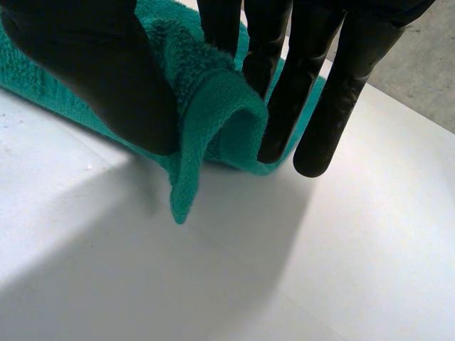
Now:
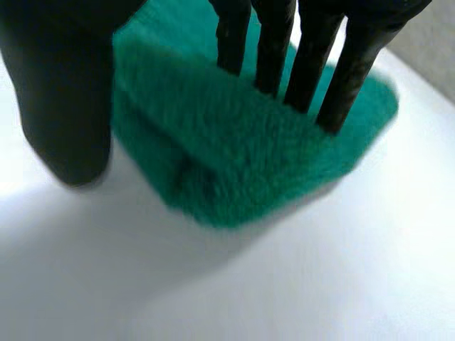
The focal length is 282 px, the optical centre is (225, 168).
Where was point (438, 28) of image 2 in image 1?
out of view
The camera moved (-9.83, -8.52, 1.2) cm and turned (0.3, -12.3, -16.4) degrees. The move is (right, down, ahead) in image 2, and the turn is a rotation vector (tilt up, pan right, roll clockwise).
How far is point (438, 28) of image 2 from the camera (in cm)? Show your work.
Match in image 1: out of view, so can't triangulate
Depth by eye ≈ 50.0 cm
